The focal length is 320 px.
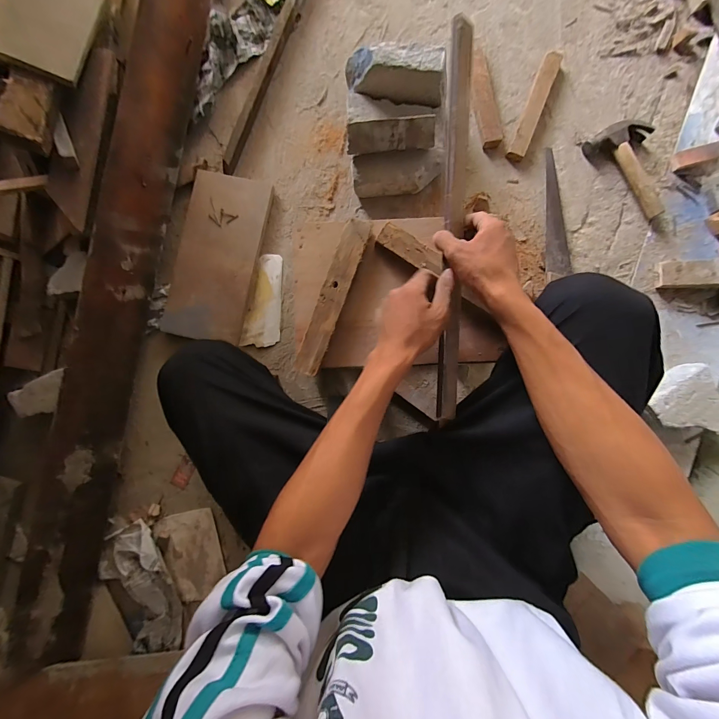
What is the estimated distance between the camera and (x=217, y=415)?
0.414 meters

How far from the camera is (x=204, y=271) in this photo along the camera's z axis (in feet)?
2.305

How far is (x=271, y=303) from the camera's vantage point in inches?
28.22

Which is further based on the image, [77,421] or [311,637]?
[77,421]

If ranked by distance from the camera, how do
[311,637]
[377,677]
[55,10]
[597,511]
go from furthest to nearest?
[55,10], [597,511], [311,637], [377,677]

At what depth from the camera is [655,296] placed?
0.665 m

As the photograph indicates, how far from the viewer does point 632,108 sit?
69.6 cm

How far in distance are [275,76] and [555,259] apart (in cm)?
76.9

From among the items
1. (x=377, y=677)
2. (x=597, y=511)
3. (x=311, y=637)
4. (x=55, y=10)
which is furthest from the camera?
(x=55, y=10)

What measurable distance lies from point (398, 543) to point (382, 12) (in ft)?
3.528

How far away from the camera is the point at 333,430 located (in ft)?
1.101

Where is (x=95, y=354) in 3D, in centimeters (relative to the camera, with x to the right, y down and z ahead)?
(-53.6, -1.1, 64.5)

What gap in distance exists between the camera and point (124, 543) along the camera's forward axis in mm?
682

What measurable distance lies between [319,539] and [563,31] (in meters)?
1.107

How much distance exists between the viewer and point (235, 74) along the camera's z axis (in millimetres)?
752

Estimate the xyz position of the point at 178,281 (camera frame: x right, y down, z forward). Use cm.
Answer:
(-41.1, -17.6, 72.0)

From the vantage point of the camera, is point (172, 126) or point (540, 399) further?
point (172, 126)

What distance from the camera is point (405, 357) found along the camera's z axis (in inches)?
14.23

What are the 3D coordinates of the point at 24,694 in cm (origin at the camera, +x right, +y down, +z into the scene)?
(-65.1, 65.1, 61.6)

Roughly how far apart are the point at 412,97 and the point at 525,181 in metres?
0.301

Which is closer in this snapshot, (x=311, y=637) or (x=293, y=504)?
(x=311, y=637)

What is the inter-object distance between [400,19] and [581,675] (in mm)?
1117

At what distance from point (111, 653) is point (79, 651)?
57 millimetres
